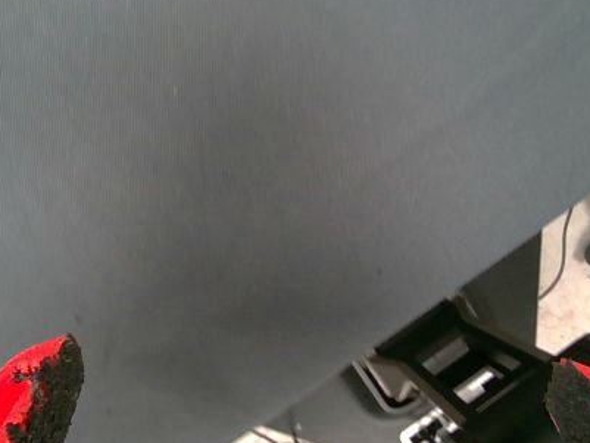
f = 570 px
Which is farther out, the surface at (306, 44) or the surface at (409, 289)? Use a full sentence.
Between the surface at (306, 44) and the surface at (409, 289), the object deeper in the scene is the surface at (409, 289).
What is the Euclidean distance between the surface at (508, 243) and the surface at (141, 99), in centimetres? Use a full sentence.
distance from the surface at (508, 243) to the surface at (141, 99) is roughly 14.8 cm
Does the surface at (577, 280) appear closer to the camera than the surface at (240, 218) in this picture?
no
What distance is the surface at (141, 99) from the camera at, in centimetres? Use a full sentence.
The surface at (141, 99) appears at a camera distance of 17.5 cm.
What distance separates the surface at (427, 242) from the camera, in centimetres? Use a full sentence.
From the viewpoint of this photo, the surface at (427, 242) is 21.7 cm away.
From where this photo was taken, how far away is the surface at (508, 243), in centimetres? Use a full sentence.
The surface at (508, 243) has a depth from the camera of 22.8 cm.
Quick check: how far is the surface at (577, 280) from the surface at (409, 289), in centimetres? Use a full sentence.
From the surface at (577, 280) to the surface at (409, 289) it is 118.9 cm.
